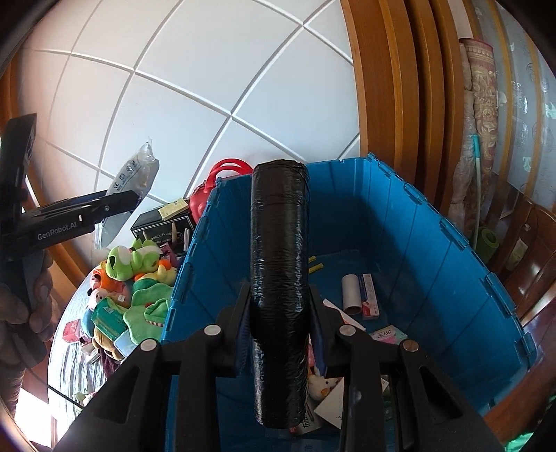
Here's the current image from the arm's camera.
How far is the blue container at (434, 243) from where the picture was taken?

approx. 25.5 cm

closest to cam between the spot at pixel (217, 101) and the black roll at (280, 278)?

the black roll at (280, 278)

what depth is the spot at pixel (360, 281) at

approx. 48.3 cm

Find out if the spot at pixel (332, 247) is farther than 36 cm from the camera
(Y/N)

Y

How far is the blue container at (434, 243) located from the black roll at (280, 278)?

approx. 27.6 cm

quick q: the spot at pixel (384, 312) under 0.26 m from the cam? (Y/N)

N

